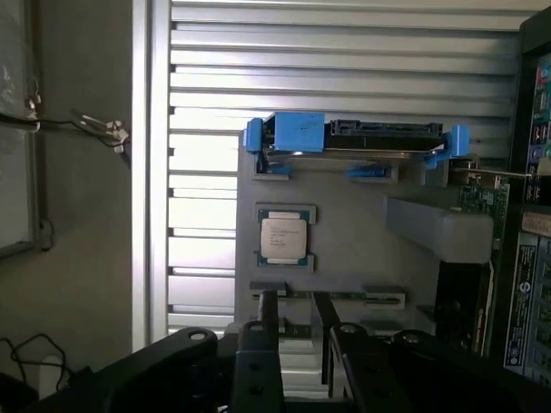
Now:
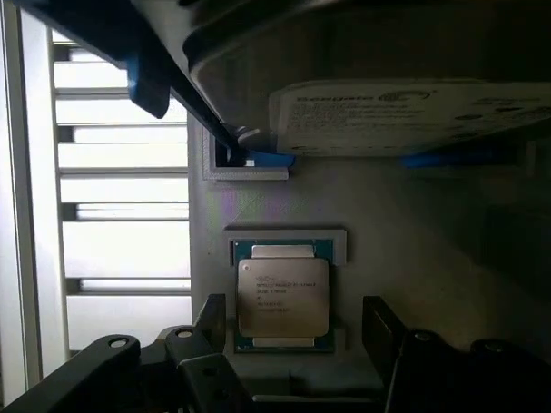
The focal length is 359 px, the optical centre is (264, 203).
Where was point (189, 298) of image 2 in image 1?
[233, 240]
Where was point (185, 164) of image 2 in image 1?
[236, 170]
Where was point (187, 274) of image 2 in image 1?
[233, 227]
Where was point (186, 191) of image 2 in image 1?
[235, 184]
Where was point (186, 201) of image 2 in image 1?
[235, 189]
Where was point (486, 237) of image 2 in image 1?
[387, 213]
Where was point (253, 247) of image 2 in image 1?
[269, 212]
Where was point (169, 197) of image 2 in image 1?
[226, 187]
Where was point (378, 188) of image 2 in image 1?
[334, 186]
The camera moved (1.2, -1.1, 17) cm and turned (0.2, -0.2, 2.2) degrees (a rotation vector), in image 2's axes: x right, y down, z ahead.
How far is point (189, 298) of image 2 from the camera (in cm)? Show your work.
In image 1: (233, 240)
Lens distortion: small
Without the rotation = (233, 240) rotated by (-0.2, 0.2, -2.2) degrees = (236, 242)
Shift in y = 242 − 298 = -56 px
Pixels from centre = 242 − 203 = 39 px
Depth = (focal length × move down − pixels from centre × move ahead) ÷ shift = (359 × (-1.1) − 39 × 17) ÷ (-56) = (-394.9 − 663) ÷ (-56) = -1057.9 ÷ (-56) = 18.9 cm
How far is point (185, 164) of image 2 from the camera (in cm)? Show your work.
In image 1: (236, 170)
Lens distortion: small
Without the rotation = (236, 170) rotated by (-0.2, 0.2, -2.2) degrees = (236, 172)
Shift in x = 236 − 185 = 51 px
Pixels from centre = 236 − 264 = -28 px
Depth = (focal length × move right − pixels from centre × move ahead) ÷ shift = (359 × 1.2 − (-28) × 17) ÷ 51 = (430.8 − (-476)) ÷ 51 = 906.8 ÷ 51 = 17.8 cm
